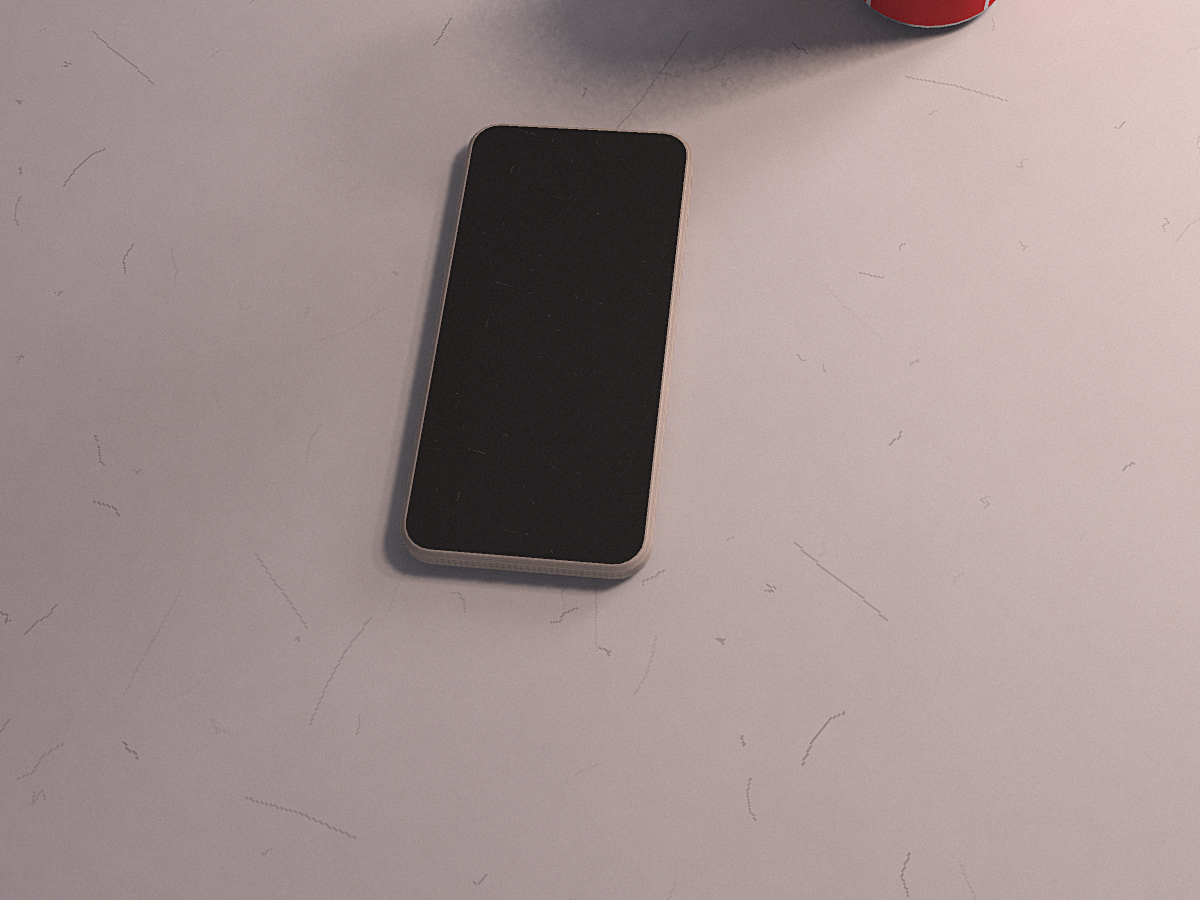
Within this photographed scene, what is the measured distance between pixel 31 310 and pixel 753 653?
24.9 centimetres

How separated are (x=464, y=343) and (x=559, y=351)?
1.12 inches

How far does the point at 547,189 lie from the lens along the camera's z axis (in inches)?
19.39

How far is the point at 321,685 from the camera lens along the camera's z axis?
43.9 centimetres

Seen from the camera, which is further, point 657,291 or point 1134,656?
point 657,291

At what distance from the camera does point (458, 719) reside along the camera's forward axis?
0.432 meters

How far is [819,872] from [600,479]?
0.122 m

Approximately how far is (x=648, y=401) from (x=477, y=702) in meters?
0.099

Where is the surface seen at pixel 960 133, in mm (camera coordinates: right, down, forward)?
(113, -99, 500)

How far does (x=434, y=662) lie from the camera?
439 mm

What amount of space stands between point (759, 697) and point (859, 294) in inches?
5.06

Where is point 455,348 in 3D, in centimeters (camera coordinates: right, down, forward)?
(-4.3, -3.0, 47.1)

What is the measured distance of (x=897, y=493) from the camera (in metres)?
0.450

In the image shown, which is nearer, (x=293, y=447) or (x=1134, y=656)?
(x=1134, y=656)

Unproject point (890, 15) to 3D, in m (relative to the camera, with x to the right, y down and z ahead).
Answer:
(0.094, -0.140, 0.513)

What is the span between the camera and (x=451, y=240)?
0.489 meters

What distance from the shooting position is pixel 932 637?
43.2 cm

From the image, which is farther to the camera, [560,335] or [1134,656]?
[560,335]

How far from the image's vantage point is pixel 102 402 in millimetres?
482

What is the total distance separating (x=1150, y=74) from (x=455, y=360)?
0.238m

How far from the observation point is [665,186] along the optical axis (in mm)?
490
